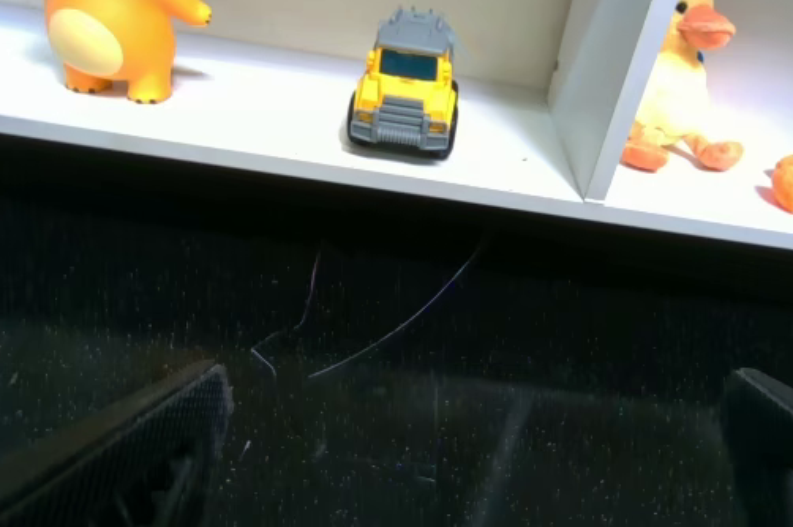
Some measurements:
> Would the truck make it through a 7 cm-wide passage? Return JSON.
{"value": true}
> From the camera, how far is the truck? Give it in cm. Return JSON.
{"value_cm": 27.9}
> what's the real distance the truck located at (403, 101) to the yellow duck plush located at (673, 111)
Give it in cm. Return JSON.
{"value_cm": 18.9}
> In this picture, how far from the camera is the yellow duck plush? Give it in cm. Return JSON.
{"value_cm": 34.4}
